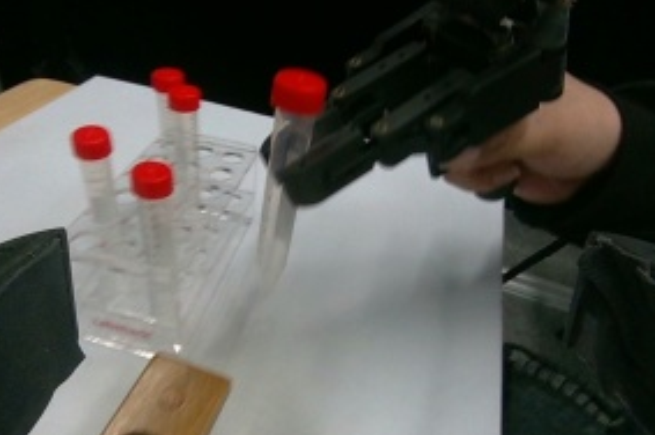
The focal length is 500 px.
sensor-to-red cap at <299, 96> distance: 19.6 centimeters
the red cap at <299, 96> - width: 2.0 centimeters
